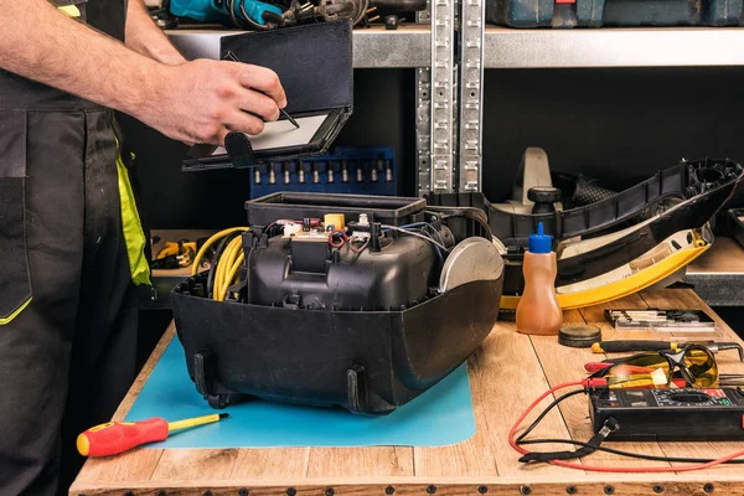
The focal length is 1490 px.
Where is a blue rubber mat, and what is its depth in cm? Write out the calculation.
Location: (303, 422)
Edges: (132, 409), (474, 424)
Apparent span = √((474 − 132)² + (424 − 409)²) = 342 px
True span ≈ 38.0 cm
Depth = focal length × true span ÷ apparent span = 1490 × 38.0 ÷ 342 = 165.6 cm
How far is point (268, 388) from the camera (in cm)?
164.3
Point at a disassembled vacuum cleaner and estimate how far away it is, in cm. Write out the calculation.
Location: (339, 300)
Edges: (177, 330), (502, 270)
Apparent span = √((502 − 177)² + (330 − 270)²) = 330 px
True span ≈ 36.4 cm
Depth = focal length × true span ÷ apparent span = 1490 × 36.4 ÷ 330 = 164.4 cm
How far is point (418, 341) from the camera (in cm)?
160.3
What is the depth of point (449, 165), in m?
2.189
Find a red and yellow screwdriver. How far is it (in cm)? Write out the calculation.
Location: (134, 434)
Edges: (77, 445), (228, 414)
Apparent span = √((228 − 77)² + (445 − 414)²) = 154 px
True span ≈ 16.4 cm
Depth = focal length × true span ÷ apparent span = 1490 × 16.4 ÷ 154 = 158.7 cm
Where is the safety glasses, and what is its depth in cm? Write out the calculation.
Location: (664, 370)
Edges: (592, 375), (717, 365)
Apparent span = √((717 − 592)² + (375 − 365)²) = 125 px
True span ≈ 14.4 cm
Depth = focal length × true span ÷ apparent span = 1490 × 14.4 ÷ 125 = 171.6 cm
